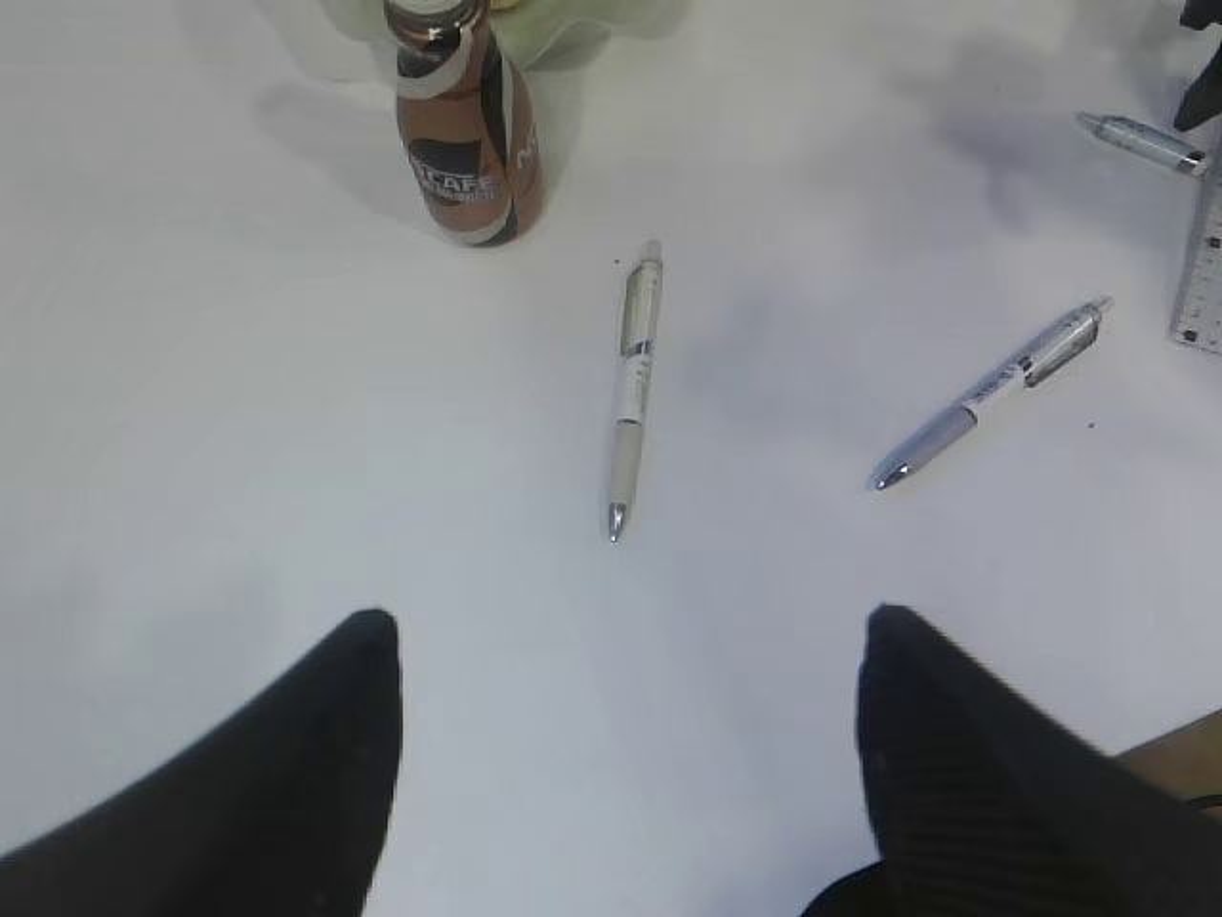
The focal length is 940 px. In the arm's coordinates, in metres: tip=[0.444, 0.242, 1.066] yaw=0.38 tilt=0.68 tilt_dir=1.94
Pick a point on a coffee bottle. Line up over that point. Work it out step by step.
Coffee bottle: at (464, 132)
Spot straight below the gripper: (611, 714)
Error right in the image ≈ -0.060 m
Error up in the image ≈ 0.220 m
Image right, in the arm's axes = (cos(yaw), sin(yaw)) = (cos(0.38), sin(0.38)) = (0.929, 0.371)
Image up, in the arm's axes = (-sin(yaw), cos(yaw)) = (-0.371, 0.929)
Move = error right · image right + error up · image up = -0.060 · (0.929, 0.371) + 0.220 · (-0.371, 0.929) = (-0.137, 0.182) m
Goal = tip + move = (0.444, 0.242) + (-0.137, 0.182) = (0.307, 0.424) m
Length of the move = √((-0.137)² + 0.182²) = 0.228 m
Lined up to begin with (within 0.02 m)? 0.228 ≥ 0.02, so no
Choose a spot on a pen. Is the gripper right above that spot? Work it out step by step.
Pen: at (634, 377)
Spot straight below the gripper: (611, 714)
Error right in the image ≈ 0.011 m
Error up in the image ≈ 0.148 m
Image right, in the arm's axes = (cos(yaw), sin(yaw)) = (cos(0.38), sin(0.38)) = (0.929, 0.371)
Image up, in the arm's axes = (-sin(yaw), cos(yaw)) = (-0.371, 0.929)
Move = error right · image right + error up · image up = 0.011 · (0.929, 0.371) + 0.148 · (-0.371, 0.929) = (-0.045, 0.142) m
Goal = tip + move = (0.444, 0.242) + (-0.045, 0.142) = (0.399, 0.384) m
Length of the move = √((-0.045)² + 0.142²) = 0.149 m
Lined up (within 0.02 m)? 0.149 ≥ 0.02, so no
